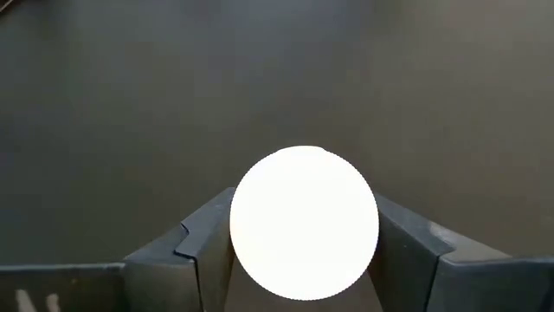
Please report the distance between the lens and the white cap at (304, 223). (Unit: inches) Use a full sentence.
The white cap at (304, 223) lies at roughly 3.4 inches from the camera.
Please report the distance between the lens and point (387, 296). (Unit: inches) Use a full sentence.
Point (387, 296) lies at roughly 3.2 inches from the camera.
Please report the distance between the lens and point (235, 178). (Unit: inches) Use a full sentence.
Point (235, 178) lies at roughly 8.4 inches from the camera.
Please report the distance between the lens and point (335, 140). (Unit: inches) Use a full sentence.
Point (335, 140) lies at roughly 8.0 inches from the camera.
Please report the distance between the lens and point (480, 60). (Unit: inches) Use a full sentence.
Point (480, 60) lies at roughly 7.6 inches from the camera.
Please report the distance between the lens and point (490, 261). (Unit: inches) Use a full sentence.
Point (490, 261) lies at roughly 1.8 inches from the camera.
